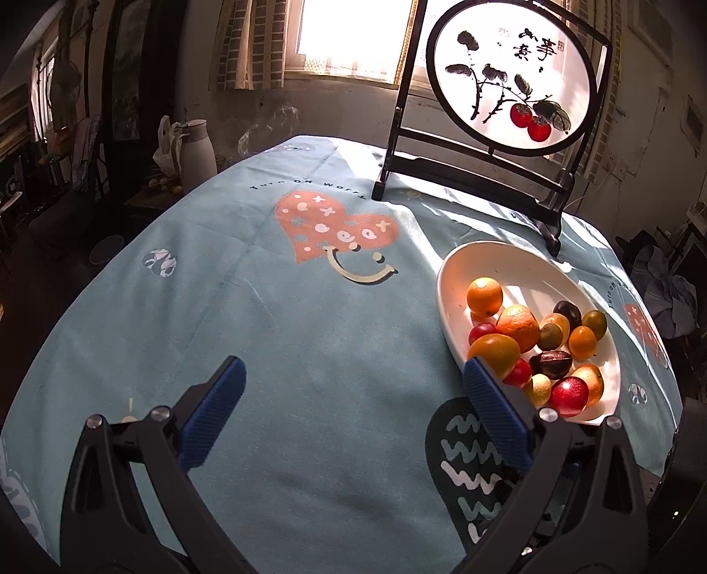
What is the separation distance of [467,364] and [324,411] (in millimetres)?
110

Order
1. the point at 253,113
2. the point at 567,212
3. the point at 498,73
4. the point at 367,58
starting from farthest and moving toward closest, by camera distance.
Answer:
the point at 253,113, the point at 567,212, the point at 367,58, the point at 498,73

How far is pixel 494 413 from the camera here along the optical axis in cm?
8.0

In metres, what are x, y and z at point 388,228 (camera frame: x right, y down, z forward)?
(0.045, -0.067, 0.346)

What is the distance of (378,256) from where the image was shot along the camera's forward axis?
0.306m

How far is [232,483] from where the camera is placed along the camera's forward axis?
0.124m

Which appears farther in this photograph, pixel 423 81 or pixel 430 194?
pixel 423 81

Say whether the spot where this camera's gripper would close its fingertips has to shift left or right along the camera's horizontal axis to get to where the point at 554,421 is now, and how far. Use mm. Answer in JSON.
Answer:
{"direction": "right", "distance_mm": 62}

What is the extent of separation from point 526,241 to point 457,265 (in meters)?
0.227

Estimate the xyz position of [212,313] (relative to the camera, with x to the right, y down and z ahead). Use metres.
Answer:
(-0.122, 0.029, 0.211)

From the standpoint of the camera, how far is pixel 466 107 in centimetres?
36.6

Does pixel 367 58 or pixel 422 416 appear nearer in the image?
pixel 422 416

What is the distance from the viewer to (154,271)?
0.735 feet

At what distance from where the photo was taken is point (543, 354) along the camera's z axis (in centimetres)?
19.1

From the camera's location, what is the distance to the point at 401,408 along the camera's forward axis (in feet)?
0.604

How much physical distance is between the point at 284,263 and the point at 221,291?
71 millimetres

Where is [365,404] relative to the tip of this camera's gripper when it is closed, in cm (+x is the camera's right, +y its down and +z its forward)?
(0.9, 5.6, 5.2)

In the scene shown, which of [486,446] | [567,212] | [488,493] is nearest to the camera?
[488,493]

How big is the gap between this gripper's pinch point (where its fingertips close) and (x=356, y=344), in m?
0.090

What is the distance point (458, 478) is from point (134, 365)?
26.7cm

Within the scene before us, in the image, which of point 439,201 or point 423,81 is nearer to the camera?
point 439,201

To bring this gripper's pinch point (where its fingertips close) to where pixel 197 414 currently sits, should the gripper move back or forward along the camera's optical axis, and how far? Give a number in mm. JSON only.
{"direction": "back", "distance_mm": 63}

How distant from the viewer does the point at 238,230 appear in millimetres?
287

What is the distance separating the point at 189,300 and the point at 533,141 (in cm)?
53.7

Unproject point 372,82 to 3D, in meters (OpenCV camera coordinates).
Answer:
(0.073, -0.758, 0.842)

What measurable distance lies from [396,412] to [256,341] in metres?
0.122

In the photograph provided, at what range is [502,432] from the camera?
2.84 inches
